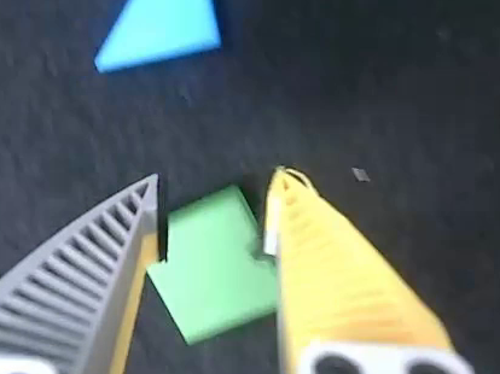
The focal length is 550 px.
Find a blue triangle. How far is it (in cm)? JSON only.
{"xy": [168, 21], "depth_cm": 14.0}
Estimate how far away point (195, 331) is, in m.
0.162
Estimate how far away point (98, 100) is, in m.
0.154
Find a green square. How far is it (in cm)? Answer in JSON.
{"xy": [210, 282], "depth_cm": 15.7}
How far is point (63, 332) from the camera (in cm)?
8.3
